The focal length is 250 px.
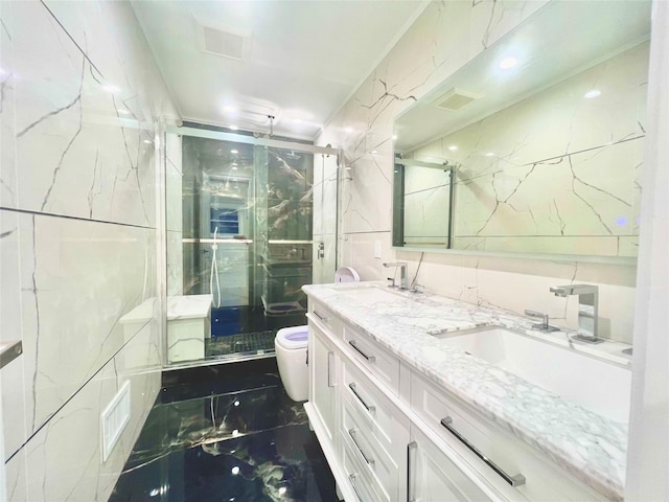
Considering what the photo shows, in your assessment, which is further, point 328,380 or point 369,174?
point 369,174

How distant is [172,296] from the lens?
2.17 meters

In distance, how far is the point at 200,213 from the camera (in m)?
2.79

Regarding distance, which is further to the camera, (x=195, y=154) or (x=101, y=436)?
(x=195, y=154)

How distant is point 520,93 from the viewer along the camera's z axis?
0.92 metres

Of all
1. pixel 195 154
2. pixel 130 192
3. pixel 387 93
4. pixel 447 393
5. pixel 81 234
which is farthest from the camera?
pixel 195 154

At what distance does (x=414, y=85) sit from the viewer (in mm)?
1400

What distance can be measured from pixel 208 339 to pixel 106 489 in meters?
1.19

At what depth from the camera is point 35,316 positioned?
2.07 ft

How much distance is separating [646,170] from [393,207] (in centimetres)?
135

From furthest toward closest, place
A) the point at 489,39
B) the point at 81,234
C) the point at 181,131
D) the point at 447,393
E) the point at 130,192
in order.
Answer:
the point at 181,131 > the point at 130,192 > the point at 489,39 > the point at 81,234 > the point at 447,393

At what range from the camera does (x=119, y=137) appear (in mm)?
1137

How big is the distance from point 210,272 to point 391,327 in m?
2.64

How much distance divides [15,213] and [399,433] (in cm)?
107

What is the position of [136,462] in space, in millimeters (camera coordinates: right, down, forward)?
(-992, 1060, 1259)

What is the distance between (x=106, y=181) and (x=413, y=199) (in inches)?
56.9

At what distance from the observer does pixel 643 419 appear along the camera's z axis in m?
0.24

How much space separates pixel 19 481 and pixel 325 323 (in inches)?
36.8

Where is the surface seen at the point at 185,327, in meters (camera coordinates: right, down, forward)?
(-1.17, 0.60, 1.97)

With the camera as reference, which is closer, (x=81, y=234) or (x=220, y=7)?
(x=81, y=234)

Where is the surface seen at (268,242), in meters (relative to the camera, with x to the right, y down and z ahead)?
(-0.78, -0.10, 2.96)

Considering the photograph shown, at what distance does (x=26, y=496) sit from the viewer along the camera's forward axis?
602 millimetres

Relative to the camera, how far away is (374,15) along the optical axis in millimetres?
1384
